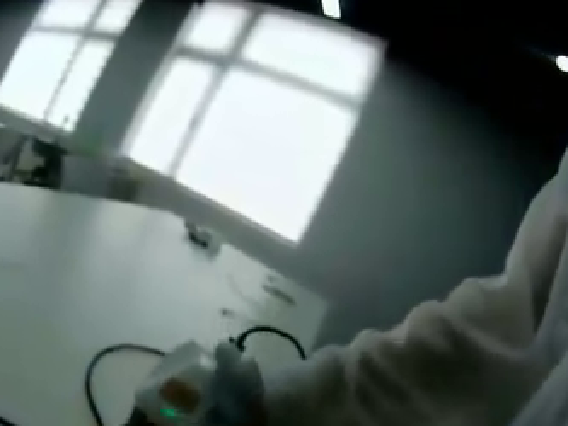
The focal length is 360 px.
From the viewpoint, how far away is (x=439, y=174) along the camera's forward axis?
2.379m

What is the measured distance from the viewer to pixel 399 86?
2.468 metres

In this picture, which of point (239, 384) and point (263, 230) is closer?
point (239, 384)

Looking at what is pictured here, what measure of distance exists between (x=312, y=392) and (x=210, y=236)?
153.3 centimetres

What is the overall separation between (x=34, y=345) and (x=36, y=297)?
0.145 m

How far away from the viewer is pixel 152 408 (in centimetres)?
18.7

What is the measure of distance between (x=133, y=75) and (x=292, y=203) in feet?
5.798

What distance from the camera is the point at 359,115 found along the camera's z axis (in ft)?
8.235

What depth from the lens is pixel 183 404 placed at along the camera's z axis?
18.7cm

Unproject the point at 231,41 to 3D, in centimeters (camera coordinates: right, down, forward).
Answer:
(-35.2, -142.8, 273.6)

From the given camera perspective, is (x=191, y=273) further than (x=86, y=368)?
Yes

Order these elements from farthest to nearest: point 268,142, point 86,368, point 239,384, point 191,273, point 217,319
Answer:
point 268,142 → point 191,273 → point 217,319 → point 86,368 → point 239,384

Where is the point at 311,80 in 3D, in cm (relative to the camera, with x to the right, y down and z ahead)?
(24.5, -99.7, 261.4)

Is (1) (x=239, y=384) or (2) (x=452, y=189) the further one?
(2) (x=452, y=189)

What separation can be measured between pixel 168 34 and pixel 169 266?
2.513 m

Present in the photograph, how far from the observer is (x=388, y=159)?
8.046 ft

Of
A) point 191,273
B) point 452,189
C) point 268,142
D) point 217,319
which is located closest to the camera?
point 217,319

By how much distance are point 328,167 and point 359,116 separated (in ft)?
1.451

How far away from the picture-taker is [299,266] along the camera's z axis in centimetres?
251.0

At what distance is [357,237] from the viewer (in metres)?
2.451

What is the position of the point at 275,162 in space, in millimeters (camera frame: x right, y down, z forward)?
(-54, -366, 2625)

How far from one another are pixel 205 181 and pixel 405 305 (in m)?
1.714

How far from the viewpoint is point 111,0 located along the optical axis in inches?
114.90
